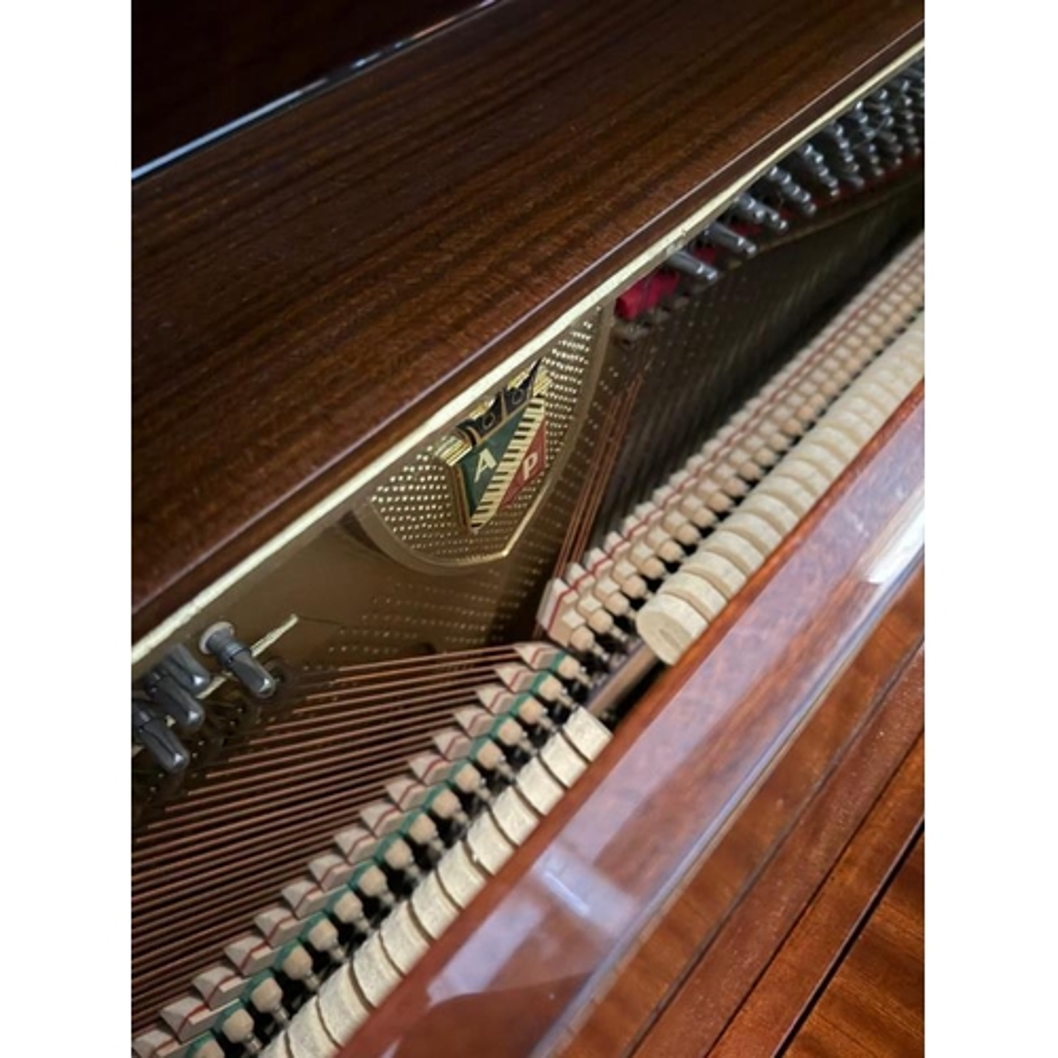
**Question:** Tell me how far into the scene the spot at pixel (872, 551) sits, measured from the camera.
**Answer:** Roughly 101.8 cm.

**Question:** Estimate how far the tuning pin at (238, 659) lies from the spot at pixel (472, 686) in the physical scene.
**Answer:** Roughly 26.3 cm.

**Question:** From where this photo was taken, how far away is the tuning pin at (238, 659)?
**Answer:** Roughly 75.4 cm.

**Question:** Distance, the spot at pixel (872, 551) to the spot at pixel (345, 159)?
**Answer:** Roughly 40.4 cm.

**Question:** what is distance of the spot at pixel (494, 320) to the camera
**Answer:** Roughly 71.2 cm.

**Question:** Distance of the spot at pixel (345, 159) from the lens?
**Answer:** Roughly 76.3 cm.

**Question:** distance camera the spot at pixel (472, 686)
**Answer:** Roughly 100.0 cm.

